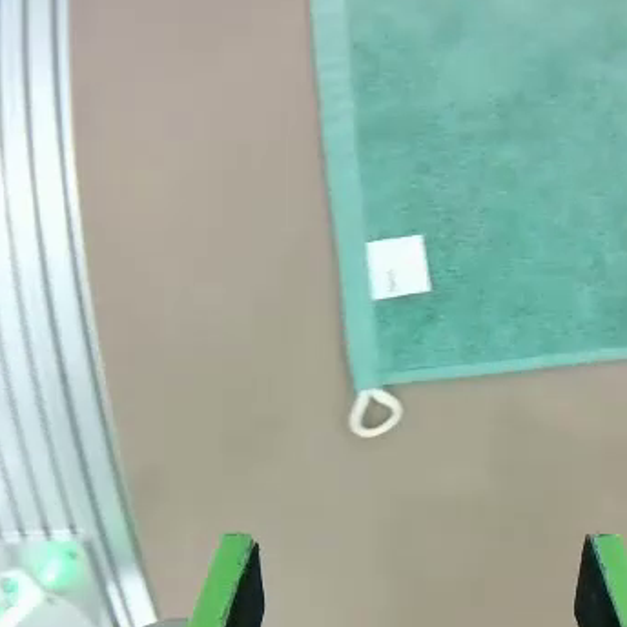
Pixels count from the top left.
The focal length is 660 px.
Q1. Quick check: the small white loop tag at (374, 396) wider than 5.1 centimetres? Answer yes or no.
A1. no

Q2. From the camera, how far is the small white loop tag at (374, 396)? Answer in a sentence.
A2. The small white loop tag at (374, 396) appears at a camera distance of 37.9 centimetres.

